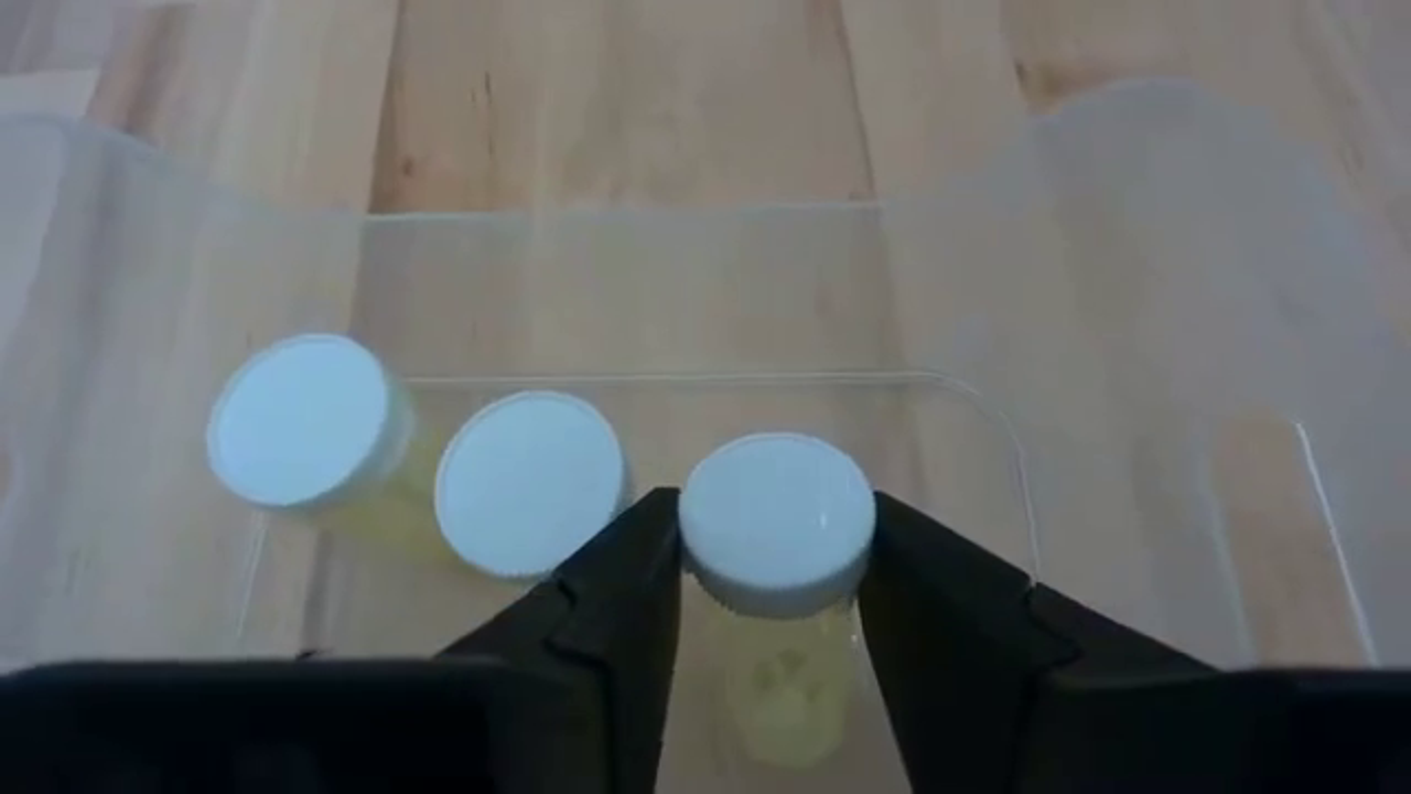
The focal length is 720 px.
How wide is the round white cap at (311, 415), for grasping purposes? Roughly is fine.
3 cm
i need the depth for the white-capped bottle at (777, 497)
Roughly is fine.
10 cm
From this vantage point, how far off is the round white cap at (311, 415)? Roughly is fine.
10 cm
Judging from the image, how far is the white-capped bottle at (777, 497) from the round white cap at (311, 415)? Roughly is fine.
7 cm
